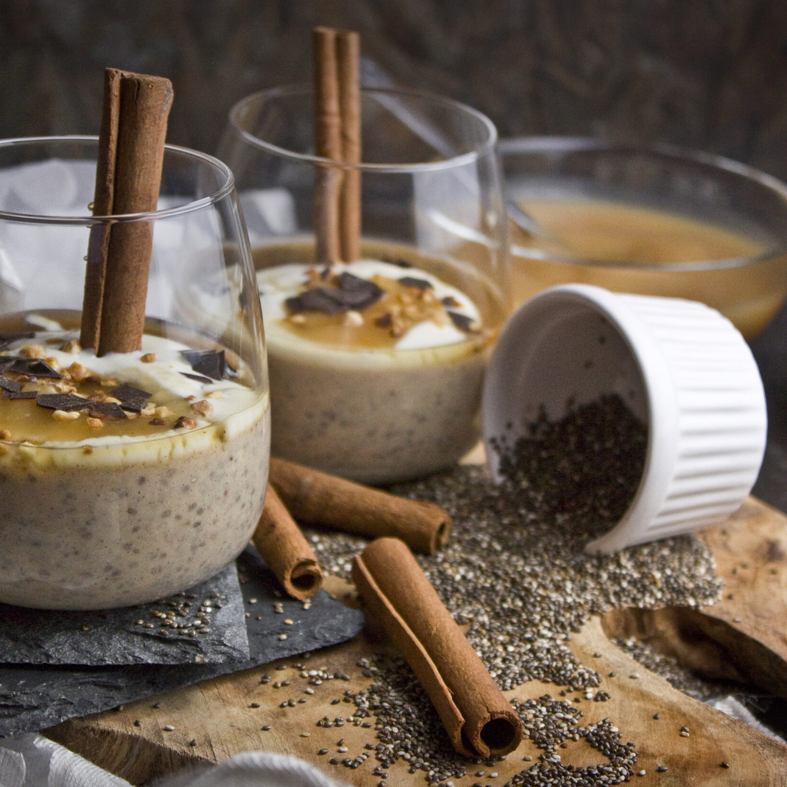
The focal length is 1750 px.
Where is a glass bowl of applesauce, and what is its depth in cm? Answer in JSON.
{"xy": [650, 224], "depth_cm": 62.2}
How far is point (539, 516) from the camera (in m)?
0.471
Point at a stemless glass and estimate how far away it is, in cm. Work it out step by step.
Position in the image: (67, 451)
Edge pixels: (34, 140), (100, 605)
Span in the image = √((100 - 34)² + (605 - 140)²) = 470 px
Physical span ≈ 10.4 cm
Distance = focal length · physical span / span in the image = 1750 · 10.4 / 470 = 38.7 cm
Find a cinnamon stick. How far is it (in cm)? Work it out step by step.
Position in the image: (117, 198)
Edge pixels: (109, 352), (137, 73)
Span in the image = √((137 - 109)² + (352 - 73)²) = 280 px
Physical span ≈ 6.1 cm
Distance = focal length · physical span / span in the image = 1750 · 6.1 / 280 = 38.1 cm
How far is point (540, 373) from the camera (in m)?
0.494
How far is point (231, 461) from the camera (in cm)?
39.1
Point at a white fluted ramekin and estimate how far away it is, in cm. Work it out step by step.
Position in the image: (652, 382)
Edge pixels: (510, 318), (757, 472)
Span in the image = √((757 - 510)² + (472 - 318)²) = 291 px
Physical span ≈ 7.4 cm
Distance = focal length · physical span / span in the image = 1750 · 7.4 / 291 = 44.5 cm
